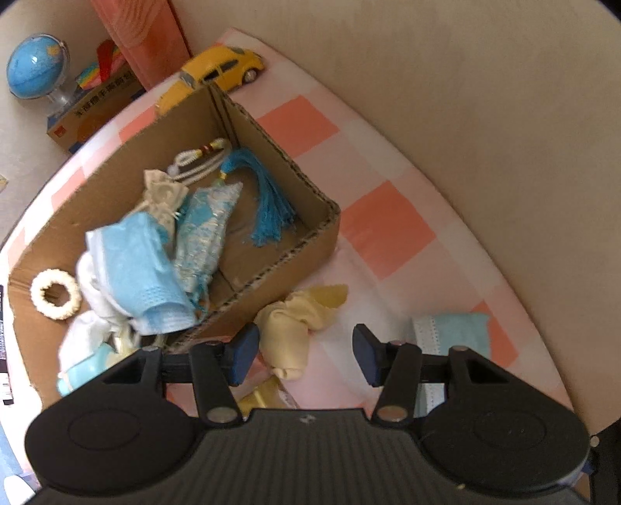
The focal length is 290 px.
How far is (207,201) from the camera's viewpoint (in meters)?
0.175

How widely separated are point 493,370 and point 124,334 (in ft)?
0.692

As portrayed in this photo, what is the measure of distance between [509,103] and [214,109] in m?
0.192

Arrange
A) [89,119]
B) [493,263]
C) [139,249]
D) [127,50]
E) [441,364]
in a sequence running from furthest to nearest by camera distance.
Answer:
1. [89,119]
2. [127,50]
3. [493,263]
4. [139,249]
5. [441,364]

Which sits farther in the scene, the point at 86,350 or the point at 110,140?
the point at 110,140

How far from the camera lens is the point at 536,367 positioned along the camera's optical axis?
169 mm

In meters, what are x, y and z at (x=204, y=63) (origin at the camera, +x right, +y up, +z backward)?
(-0.097, 0.185, -0.213)

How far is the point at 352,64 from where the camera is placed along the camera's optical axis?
0.192m

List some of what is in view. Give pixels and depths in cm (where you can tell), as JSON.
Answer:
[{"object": "plain beige wall", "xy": [484, 97], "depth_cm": 11.8}, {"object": "crumpled blue face mask", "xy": [143, 267], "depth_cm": 12.6}, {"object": "cream-yellow cloth", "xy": [287, 330], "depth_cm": 16.4}, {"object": "small blue globe", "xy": [33, 65]}, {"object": "patterned blue pouch", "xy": [205, 232], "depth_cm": 16.9}, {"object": "blue tassel", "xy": [268, 205], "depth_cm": 19.4}]

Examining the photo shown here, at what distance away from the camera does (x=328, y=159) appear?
219 millimetres

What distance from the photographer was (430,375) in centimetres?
8.9

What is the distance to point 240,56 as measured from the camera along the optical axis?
222 millimetres

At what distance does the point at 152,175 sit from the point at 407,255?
0.630ft

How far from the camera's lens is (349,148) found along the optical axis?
221 mm

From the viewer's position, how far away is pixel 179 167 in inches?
7.09

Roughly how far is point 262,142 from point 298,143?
7.4 cm

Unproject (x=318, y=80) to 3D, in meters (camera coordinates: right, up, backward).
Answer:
(0.010, 0.180, -0.248)

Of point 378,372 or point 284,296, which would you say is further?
point 284,296
